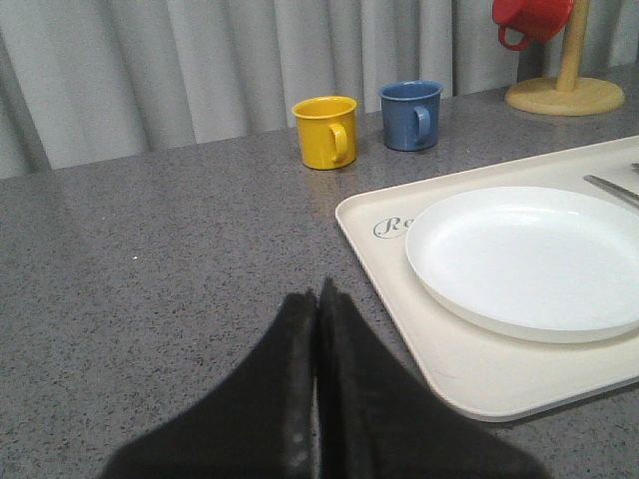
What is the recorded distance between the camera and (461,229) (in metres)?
0.43

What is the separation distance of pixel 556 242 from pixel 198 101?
50.6 cm

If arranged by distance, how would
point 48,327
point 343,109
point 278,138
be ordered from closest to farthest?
point 48,327, point 343,109, point 278,138

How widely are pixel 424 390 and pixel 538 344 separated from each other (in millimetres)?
269

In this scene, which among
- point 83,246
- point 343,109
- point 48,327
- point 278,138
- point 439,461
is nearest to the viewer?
point 439,461

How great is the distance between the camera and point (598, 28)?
0.76 meters

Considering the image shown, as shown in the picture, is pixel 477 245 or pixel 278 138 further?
pixel 278 138

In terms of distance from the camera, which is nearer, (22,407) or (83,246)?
(22,407)

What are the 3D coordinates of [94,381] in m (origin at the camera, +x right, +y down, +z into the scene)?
(-0.150, 0.109, 0.329)

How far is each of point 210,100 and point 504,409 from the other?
57.2 cm

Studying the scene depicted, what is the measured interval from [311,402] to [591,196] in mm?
469

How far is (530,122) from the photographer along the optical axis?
25.88 inches

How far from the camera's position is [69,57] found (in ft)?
2.08

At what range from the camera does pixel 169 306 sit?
389mm

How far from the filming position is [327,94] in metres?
0.74

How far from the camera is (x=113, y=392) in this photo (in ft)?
1.04

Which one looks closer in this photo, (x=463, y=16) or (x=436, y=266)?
(x=436, y=266)

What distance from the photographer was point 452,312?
13.61 inches

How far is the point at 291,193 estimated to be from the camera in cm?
54.7

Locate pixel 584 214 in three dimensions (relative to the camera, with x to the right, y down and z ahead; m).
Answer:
(0.225, -0.003, 0.420)

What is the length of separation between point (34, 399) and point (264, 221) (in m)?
0.25

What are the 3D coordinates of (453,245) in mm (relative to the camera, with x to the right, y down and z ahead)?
(113, 24, 415)

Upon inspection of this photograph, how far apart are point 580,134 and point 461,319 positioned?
0.38m
